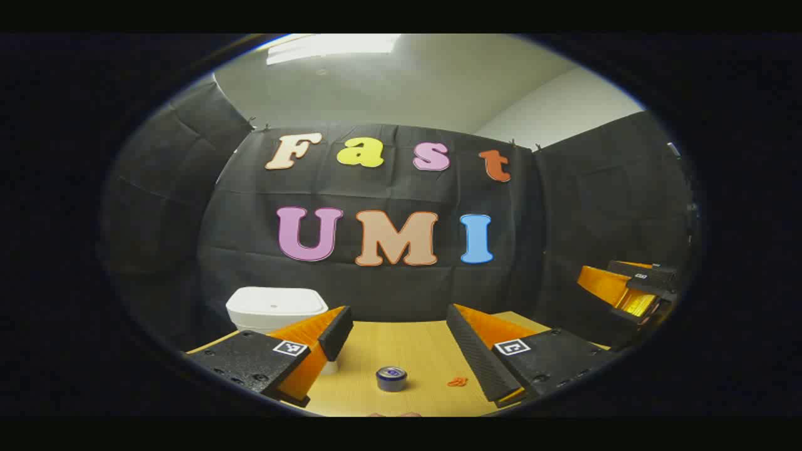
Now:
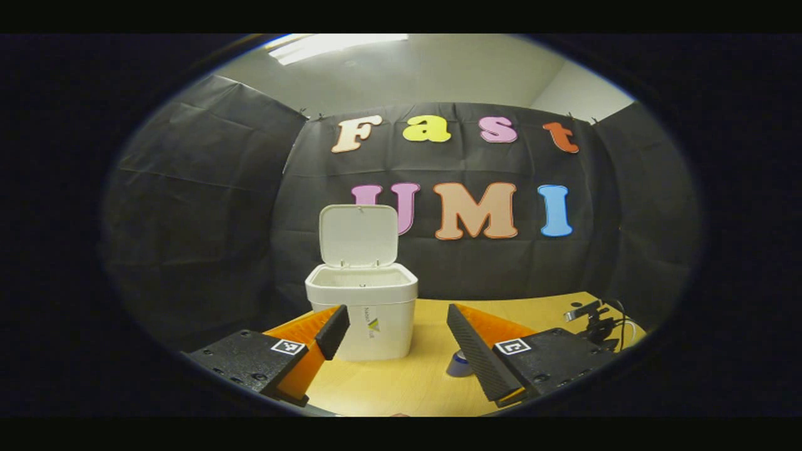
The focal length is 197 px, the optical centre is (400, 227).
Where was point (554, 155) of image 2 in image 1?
[482, 184]
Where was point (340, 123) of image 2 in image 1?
[281, 138]
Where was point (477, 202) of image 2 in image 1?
[398, 230]
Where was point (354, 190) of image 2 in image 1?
[280, 212]
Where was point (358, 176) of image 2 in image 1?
[285, 197]
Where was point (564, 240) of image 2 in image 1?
[484, 266]
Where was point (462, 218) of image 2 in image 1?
[382, 245]
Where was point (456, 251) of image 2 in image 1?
[375, 277]
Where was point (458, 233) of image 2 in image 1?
[378, 260]
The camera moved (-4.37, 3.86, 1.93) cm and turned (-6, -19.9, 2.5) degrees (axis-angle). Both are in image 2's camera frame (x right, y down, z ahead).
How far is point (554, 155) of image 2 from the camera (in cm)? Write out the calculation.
In image 1: (482, 184)
Lens distortion: too large to triangulate
Estimated depth ≈ 62.0 cm
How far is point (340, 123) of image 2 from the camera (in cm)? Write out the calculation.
In image 1: (281, 138)
Lens distortion: too large to triangulate
Estimated depth ≈ 95.7 cm
